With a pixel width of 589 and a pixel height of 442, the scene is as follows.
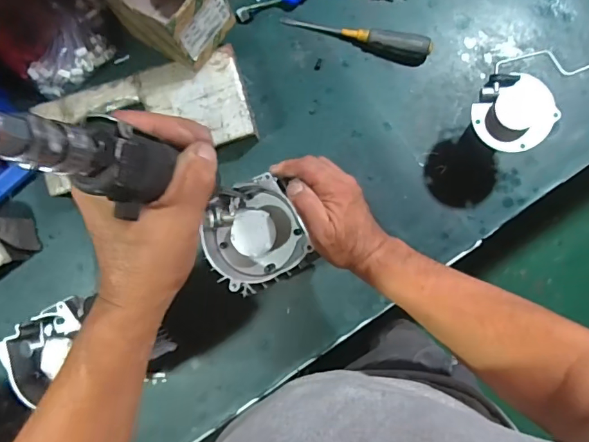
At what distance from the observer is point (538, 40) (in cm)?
65.6

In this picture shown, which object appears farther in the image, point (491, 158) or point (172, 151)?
point (491, 158)

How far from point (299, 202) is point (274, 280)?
0.097 metres

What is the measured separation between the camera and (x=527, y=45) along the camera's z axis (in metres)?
0.658

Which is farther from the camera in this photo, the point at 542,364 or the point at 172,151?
the point at 542,364

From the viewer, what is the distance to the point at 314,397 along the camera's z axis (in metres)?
0.363

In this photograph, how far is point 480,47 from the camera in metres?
0.672

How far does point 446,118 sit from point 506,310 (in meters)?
0.380

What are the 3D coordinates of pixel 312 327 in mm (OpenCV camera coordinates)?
(27, 161, 690)

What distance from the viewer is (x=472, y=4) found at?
26.65 inches

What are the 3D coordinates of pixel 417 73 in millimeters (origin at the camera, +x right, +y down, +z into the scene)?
(187, -224, 684)

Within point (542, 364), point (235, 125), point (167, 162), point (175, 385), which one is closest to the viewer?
point (167, 162)

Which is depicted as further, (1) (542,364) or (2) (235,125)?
(2) (235,125)

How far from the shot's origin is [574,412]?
31.6 cm

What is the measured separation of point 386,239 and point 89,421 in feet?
1.044

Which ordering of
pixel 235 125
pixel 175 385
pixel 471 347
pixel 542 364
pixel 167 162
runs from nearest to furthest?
1. pixel 167 162
2. pixel 542 364
3. pixel 471 347
4. pixel 235 125
5. pixel 175 385

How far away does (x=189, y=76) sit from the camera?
0.657m

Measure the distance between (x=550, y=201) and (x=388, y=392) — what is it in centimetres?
126.0

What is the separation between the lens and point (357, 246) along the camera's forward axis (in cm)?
46.2

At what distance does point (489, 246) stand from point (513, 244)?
71mm

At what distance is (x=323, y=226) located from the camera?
0.450 m

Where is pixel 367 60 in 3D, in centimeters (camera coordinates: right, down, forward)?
(11.2, -24.6, 69.3)

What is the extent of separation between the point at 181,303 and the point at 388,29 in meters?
0.524
